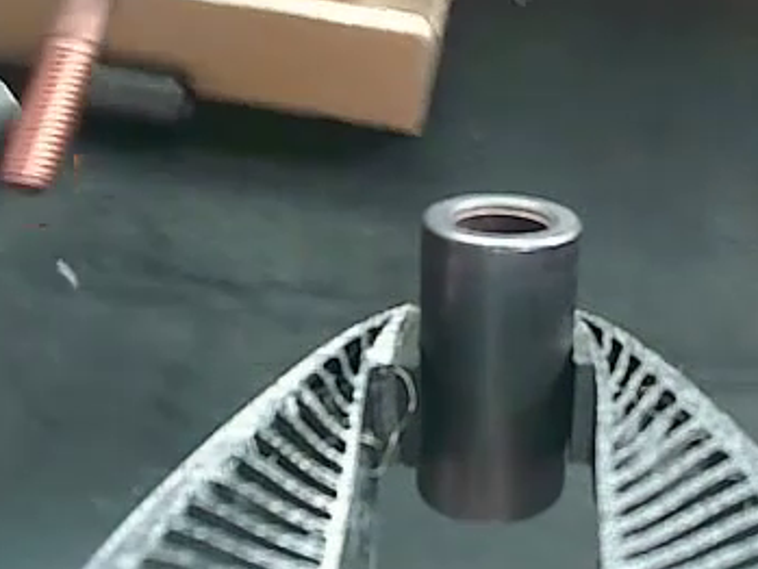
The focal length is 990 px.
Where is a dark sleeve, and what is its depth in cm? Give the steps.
Location: (500, 322)
Endpoints: (420, 350), (576, 365)
Span in pixels = √((576 − 420)² + (365 − 350)²) = 157 px
Physical span ≈ 1.9 cm
Depth = focal length × physical span / span in pixels = 990 × 1.9 / 157 = 12.0 cm
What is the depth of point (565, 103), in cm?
33.8
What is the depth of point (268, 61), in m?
0.281
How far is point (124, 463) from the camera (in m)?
0.230
